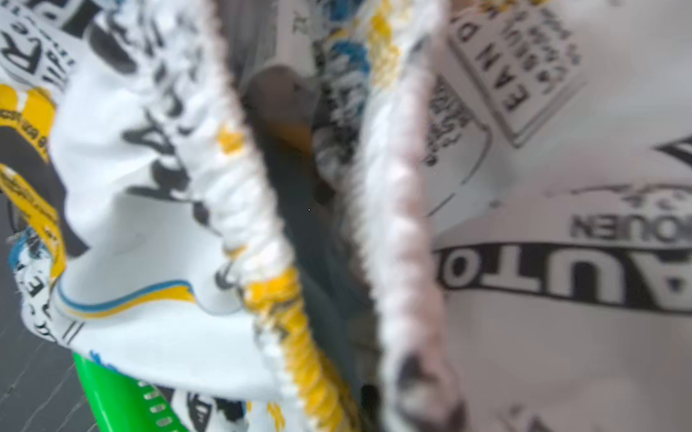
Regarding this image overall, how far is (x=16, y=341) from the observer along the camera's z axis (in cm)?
38.5

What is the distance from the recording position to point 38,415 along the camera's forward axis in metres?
0.359

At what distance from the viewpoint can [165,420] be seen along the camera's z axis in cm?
22.0

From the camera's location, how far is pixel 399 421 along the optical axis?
0.054 m

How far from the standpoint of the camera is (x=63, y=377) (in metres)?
0.358

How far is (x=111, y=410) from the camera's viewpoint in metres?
0.217
